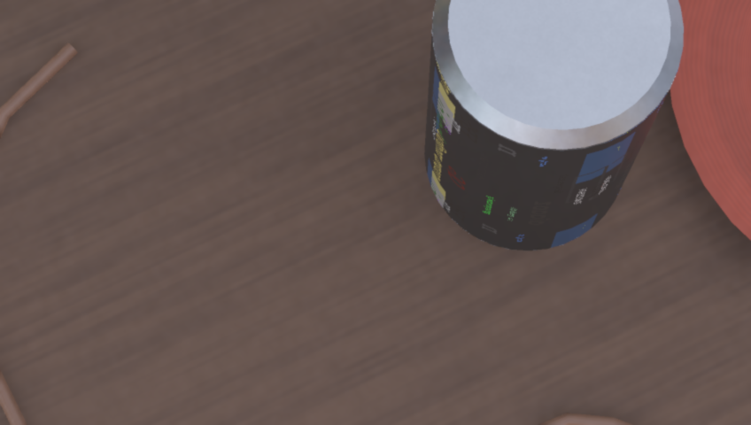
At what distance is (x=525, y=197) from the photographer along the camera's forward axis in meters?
0.482

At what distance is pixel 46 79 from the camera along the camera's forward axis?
0.561 metres

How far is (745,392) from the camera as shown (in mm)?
536

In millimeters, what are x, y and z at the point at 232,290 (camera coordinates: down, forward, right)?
(25, 546, -46)

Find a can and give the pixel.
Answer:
(543, 110)

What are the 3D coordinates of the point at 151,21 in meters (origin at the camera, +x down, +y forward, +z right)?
(-0.065, 0.570, -0.076)

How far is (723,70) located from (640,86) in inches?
5.01

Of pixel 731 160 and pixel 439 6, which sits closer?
pixel 439 6

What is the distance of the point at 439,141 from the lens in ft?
1.611

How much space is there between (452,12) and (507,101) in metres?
0.028

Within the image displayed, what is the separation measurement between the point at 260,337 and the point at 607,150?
0.490 ft

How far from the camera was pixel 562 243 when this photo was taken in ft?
1.780

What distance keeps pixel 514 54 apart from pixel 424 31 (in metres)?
0.135

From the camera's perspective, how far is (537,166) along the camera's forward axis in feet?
1.476

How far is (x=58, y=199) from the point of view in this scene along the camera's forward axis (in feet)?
1.819

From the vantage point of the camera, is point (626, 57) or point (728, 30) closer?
point (626, 57)

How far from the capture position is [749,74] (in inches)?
21.83
